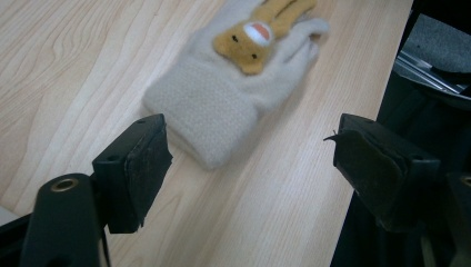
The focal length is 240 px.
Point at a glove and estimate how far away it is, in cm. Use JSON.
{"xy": [213, 101], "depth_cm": 16.6}
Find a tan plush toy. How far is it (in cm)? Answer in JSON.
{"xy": [242, 43], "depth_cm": 16.9}
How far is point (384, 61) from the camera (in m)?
0.254
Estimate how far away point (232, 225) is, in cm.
18.1
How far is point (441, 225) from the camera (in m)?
0.064
